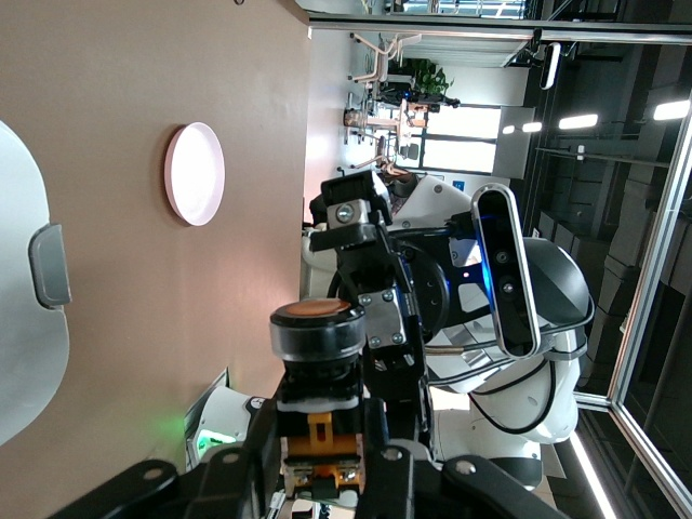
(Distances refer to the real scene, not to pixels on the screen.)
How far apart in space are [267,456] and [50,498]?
605 mm

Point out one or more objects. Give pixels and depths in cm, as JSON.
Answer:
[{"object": "switch", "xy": [317, 372], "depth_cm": 14.4}]

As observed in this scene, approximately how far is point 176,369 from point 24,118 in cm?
51.4

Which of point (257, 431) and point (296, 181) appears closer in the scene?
point (257, 431)

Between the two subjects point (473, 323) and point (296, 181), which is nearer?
point (473, 323)

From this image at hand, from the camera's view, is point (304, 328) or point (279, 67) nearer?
point (304, 328)

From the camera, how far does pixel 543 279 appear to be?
356 mm

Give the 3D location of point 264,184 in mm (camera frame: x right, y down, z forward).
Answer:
(-233, -219, 1148)

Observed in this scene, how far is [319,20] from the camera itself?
4.445ft

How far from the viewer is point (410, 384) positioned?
215 mm

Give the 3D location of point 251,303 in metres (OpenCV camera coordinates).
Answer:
(-0.271, 0.108, 1.158)

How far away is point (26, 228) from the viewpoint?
321mm

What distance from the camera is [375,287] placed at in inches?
8.49

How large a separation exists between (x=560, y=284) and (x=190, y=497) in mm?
338

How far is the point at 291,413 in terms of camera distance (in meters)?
0.139

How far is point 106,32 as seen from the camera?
1.781 ft

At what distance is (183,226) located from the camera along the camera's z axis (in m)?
0.775

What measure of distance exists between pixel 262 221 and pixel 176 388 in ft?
1.671
